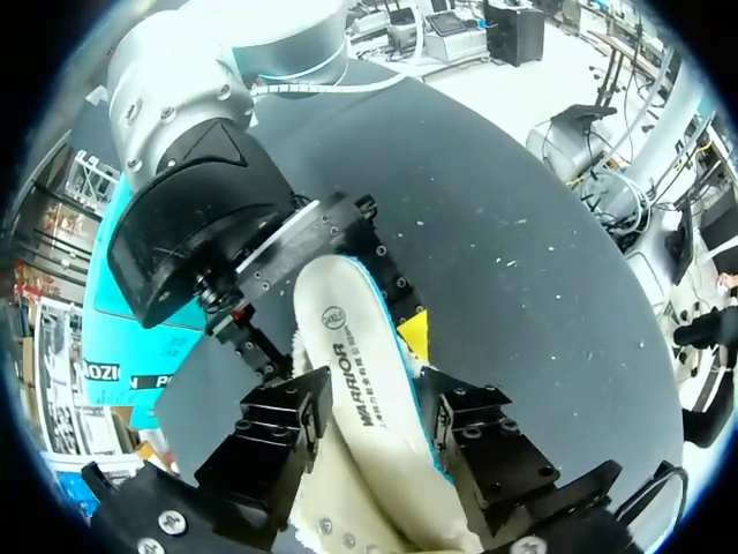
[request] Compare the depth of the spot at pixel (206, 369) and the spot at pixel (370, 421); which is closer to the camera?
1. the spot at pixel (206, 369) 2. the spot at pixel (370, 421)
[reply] 2
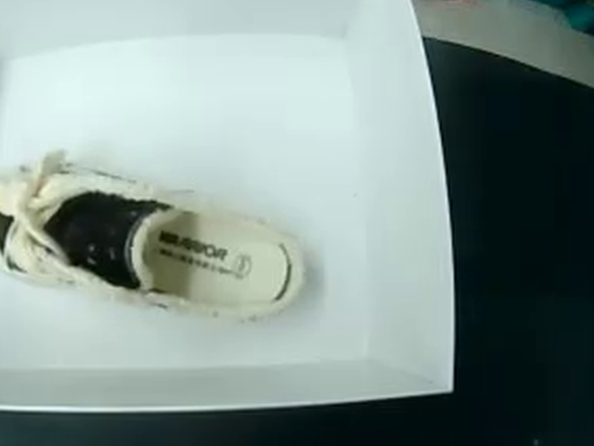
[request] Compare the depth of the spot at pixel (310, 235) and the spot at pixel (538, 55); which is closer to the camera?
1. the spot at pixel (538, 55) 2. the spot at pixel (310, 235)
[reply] 2
